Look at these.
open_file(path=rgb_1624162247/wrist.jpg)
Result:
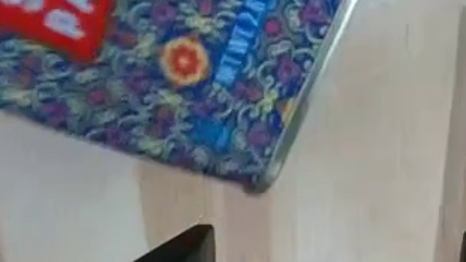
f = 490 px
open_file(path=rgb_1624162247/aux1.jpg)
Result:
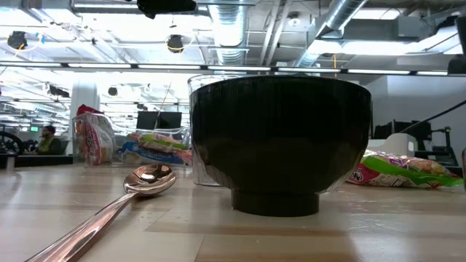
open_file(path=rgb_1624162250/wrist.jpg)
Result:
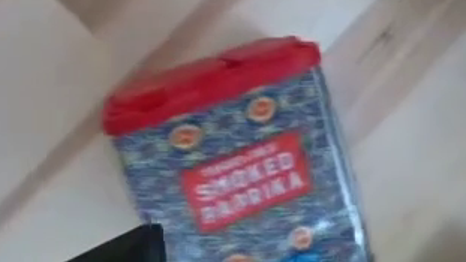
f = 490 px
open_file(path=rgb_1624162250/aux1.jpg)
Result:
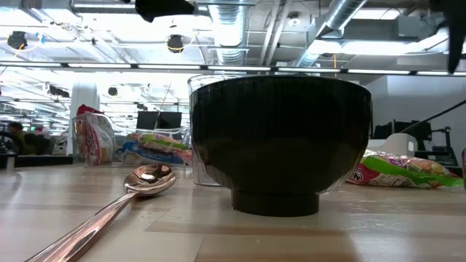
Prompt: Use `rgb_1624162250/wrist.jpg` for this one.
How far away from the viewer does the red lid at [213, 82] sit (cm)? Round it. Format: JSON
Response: {"answer_cm": 14}

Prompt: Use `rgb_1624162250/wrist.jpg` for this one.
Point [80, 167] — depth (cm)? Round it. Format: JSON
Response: {"answer_cm": 18}

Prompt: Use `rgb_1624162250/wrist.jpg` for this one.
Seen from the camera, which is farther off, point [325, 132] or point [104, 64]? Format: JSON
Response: {"answer": "point [104, 64]"}

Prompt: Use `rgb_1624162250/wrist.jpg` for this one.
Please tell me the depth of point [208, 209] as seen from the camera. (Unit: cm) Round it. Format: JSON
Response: {"answer_cm": 15}

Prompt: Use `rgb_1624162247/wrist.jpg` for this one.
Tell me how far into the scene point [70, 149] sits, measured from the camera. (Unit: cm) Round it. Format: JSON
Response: {"answer_cm": 13}

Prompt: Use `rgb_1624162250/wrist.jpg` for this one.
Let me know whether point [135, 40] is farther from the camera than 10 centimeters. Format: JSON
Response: {"answer": true}

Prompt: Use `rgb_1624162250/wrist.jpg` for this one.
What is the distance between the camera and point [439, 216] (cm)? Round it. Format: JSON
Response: {"answer_cm": 22}

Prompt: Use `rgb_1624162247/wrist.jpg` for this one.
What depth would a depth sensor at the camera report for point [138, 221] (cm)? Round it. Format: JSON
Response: {"answer_cm": 14}

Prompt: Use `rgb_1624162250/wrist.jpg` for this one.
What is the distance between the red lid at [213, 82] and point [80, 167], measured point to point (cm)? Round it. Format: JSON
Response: {"answer_cm": 7}

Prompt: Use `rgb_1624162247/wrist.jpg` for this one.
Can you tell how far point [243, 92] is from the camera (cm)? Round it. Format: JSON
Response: {"answer_cm": 8}

